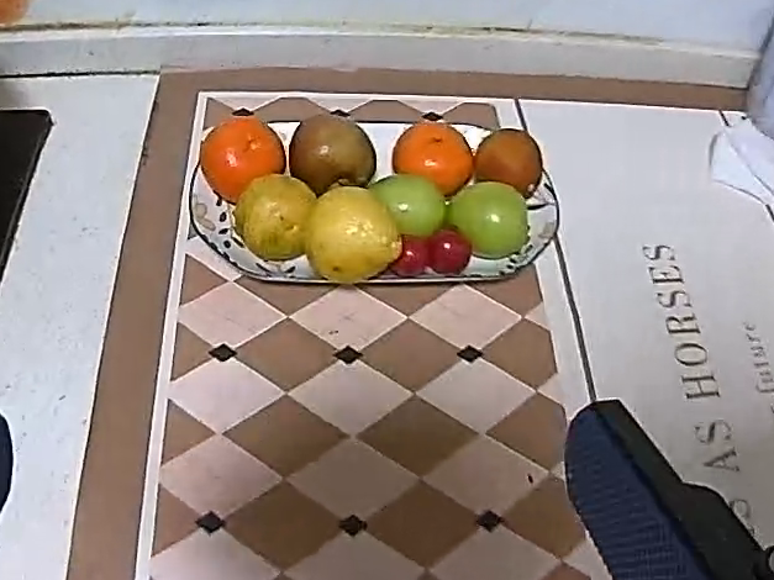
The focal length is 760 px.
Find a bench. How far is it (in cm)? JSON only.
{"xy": [83, 246], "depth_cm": 56.2}
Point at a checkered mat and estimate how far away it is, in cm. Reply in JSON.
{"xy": [367, 468], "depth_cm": 44.3}
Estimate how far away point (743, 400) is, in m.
0.463
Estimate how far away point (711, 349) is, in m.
0.492
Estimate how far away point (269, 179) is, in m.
0.526
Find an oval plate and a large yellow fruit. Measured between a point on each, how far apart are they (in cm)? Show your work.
Oval plate: pixel (542, 233), depth ≈ 54.1 cm
Large yellow fruit: pixel (351, 233), depth ≈ 46.9 cm
Offset in the image plane ≈ 15.1 cm
Depth offset = 54.1 - 46.9 = 7.2 cm
Distance = sqrt(offset in the image plane^2 + depth offset^2) = sqrt(15.1^2 + 7.2^2) = 16.7 cm
